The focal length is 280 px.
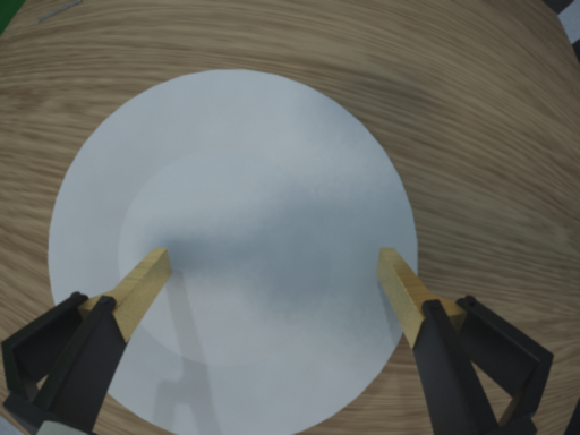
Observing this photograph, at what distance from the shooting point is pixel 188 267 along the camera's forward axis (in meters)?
0.137

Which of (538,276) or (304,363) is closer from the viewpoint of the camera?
(304,363)

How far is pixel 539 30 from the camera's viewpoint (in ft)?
0.688

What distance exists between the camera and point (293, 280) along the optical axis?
0.141m

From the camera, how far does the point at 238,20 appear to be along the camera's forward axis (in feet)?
0.536

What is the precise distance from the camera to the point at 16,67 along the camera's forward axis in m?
0.145

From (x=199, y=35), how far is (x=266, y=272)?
164 mm

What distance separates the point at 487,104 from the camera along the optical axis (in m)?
0.174

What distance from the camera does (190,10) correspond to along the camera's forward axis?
0.532 feet

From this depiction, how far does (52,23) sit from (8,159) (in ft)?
0.472

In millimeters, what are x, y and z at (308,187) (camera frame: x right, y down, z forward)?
(10, -16, 147)

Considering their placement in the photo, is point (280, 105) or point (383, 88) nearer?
point (280, 105)

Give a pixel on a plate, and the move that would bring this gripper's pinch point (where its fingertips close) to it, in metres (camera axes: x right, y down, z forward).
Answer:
(241, 250), offset (-0.016, -0.005, 0.011)

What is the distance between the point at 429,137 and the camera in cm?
16.3

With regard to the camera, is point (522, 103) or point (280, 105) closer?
point (280, 105)

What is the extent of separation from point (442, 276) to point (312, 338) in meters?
0.088

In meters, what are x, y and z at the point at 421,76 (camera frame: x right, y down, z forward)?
(0.096, -0.102, 0.170)

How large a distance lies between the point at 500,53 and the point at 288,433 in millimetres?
350
